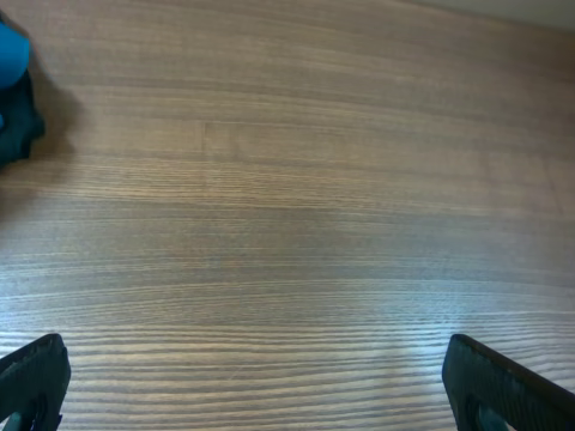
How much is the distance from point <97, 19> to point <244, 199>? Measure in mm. 283 millimeters.
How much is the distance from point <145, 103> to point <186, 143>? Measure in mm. 65 millimeters.
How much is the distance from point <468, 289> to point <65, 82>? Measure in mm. 492 millimeters.
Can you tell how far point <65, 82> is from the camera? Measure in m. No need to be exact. 0.40 meters.
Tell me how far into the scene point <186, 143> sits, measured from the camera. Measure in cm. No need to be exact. 41 centimeters.
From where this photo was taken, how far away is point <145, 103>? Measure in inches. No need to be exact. 16 inches.
